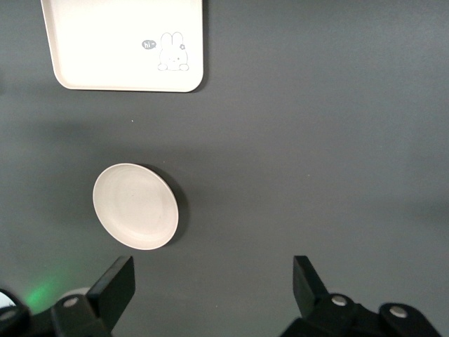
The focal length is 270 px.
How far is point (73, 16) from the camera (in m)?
0.491
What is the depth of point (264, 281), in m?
0.580
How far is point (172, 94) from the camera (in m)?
0.497
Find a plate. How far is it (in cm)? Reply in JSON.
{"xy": [135, 203], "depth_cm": 58.6}
